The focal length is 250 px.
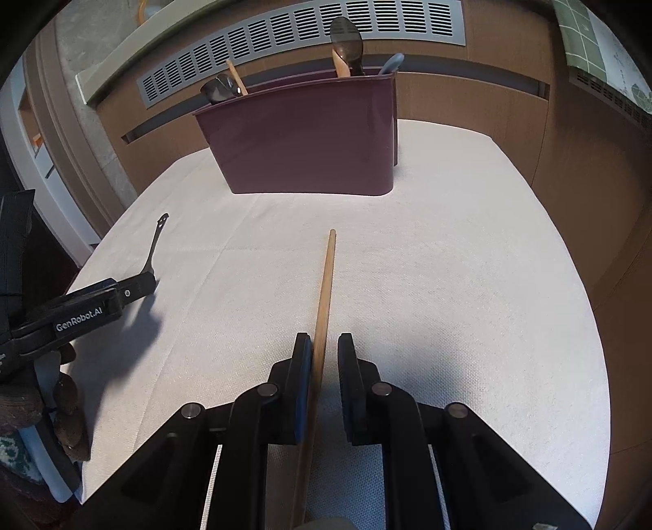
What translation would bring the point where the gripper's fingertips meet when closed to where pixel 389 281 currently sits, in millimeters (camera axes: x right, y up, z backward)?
(38, 34, -19)

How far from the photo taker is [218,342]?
141 mm

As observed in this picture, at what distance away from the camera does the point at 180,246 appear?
214 mm

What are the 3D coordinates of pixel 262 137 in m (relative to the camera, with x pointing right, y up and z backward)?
(-0.053, 0.119, -0.187)

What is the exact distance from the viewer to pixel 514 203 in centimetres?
17.5

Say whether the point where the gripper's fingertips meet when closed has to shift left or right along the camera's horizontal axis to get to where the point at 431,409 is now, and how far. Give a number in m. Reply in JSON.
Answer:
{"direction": "right", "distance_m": 0.036}

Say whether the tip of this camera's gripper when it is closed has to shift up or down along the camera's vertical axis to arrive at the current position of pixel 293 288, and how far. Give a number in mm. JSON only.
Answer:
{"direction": "up", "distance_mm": 29}

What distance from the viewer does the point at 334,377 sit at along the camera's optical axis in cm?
11.8

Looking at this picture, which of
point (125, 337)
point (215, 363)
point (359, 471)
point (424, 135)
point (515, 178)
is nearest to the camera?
point (359, 471)

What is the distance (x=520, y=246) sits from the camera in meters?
0.145

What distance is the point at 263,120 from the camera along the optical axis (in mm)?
173

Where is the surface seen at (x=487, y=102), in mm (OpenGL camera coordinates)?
(243, 258, -245)

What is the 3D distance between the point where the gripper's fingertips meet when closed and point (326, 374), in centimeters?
1.6

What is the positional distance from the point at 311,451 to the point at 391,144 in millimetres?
210

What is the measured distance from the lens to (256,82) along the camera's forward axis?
308 mm

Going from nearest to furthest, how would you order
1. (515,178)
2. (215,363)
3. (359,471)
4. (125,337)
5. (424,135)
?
1. (359,471)
2. (215,363)
3. (125,337)
4. (515,178)
5. (424,135)

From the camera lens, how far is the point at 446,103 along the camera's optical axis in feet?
0.892

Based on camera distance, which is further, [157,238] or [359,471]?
[157,238]

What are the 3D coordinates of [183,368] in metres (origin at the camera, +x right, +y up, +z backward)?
(-0.088, -0.057, -0.132)

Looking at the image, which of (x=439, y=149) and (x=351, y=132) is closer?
(x=351, y=132)

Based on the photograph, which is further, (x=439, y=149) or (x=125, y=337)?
(x=439, y=149)

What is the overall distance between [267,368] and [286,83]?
0.855ft

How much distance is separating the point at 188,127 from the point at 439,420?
557 mm

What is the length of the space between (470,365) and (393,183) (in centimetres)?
16.3

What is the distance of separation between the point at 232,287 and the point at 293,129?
0.428 feet

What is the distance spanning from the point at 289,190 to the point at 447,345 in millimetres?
191

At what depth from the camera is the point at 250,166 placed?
0.718ft
